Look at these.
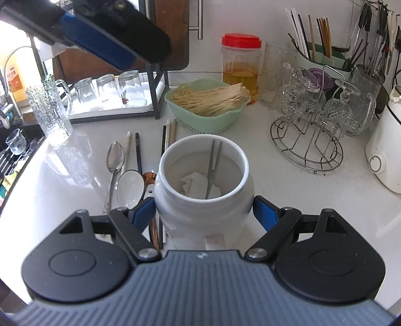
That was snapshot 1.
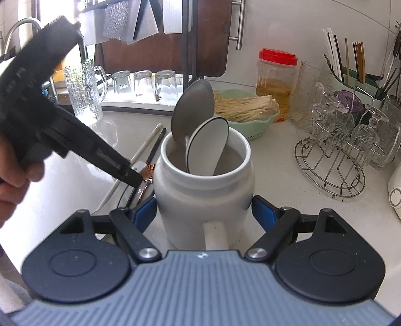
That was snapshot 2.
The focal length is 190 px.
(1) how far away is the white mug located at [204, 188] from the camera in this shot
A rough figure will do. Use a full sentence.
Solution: The z-distance from the camera to the white mug located at [204, 188] is 10 centimeters.
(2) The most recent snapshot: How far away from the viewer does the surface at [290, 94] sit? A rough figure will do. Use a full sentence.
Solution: Relative to the camera, the surface at [290, 94] sits at a depth of 39 centimeters.
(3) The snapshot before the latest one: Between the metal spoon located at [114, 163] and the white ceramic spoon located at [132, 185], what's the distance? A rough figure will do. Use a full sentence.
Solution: The straight-line distance between the metal spoon located at [114, 163] and the white ceramic spoon located at [132, 185] is 8 centimeters.
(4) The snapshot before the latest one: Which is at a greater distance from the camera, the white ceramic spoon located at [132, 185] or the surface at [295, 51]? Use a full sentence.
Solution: Given the white ceramic spoon located at [132, 185] and the surface at [295, 51], the farther one from the lens is the surface at [295, 51].
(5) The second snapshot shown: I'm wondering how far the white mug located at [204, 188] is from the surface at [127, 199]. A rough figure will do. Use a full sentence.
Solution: The surface at [127, 199] and the white mug located at [204, 188] sit about 19 centimeters from each other.
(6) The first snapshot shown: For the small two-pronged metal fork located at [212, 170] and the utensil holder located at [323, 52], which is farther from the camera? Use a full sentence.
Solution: In terms of distance to the camera, between the small two-pronged metal fork located at [212, 170] and the utensil holder located at [323, 52] the larger belongs to the utensil holder.
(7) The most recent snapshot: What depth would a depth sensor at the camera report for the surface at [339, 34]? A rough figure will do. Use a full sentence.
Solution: The image puts the surface at [339, 34] at a depth of 30 centimeters.
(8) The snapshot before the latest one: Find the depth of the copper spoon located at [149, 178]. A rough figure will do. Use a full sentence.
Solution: By my estimate, the copper spoon located at [149, 178] is 27 centimeters from the camera.
